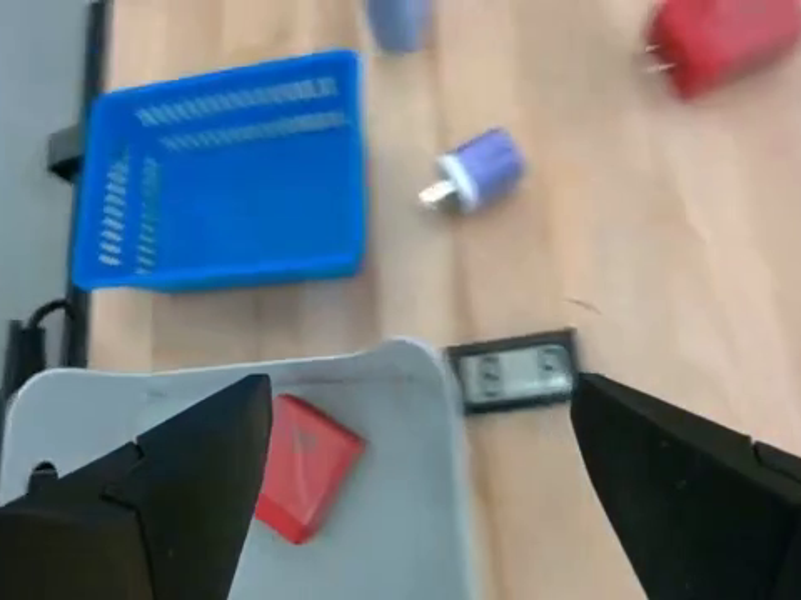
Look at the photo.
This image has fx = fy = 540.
To push the small red block at 316,449 closer to the red plug block at 716,39, which way in the camera image should the gripper shove it, right or left? -> right
If the camera were pointing due north, would the small red block at 316,449 be west or east of the red plug block at 716,39? -> west
